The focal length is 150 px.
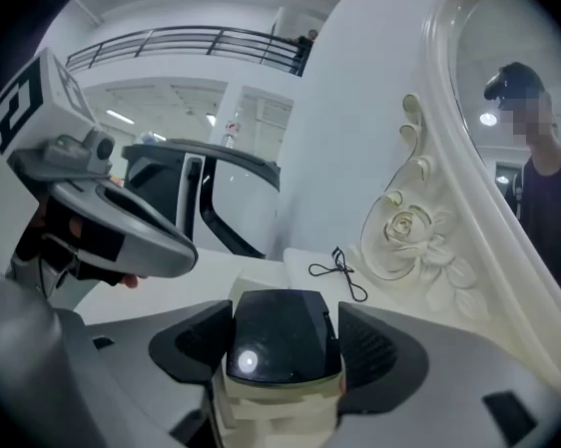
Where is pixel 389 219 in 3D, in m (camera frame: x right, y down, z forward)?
(0.155, -0.008, 0.188)

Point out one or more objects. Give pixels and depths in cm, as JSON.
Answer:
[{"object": "glossy black compact", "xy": [278, 331], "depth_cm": 7.8}]

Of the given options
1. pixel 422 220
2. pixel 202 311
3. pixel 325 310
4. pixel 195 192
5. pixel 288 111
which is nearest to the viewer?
pixel 202 311

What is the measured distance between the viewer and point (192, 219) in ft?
1.598

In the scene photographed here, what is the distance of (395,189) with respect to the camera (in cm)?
20.2

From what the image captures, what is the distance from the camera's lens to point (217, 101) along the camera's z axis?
7.447 feet

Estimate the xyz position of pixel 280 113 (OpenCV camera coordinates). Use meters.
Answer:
(0.001, -1.916, 2.300)

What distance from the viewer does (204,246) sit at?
1.667 ft

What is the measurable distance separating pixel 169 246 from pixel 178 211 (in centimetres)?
49.0

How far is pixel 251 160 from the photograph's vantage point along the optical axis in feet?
1.744

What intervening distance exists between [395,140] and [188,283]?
0.456 meters

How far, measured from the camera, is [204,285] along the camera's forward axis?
0.798ft

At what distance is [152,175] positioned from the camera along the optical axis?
1.407ft

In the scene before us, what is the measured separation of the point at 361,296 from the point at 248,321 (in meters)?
0.144

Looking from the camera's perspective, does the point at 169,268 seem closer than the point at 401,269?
Yes

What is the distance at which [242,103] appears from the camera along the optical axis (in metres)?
1.973

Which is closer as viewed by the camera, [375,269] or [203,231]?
[375,269]

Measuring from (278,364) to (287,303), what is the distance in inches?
1.51
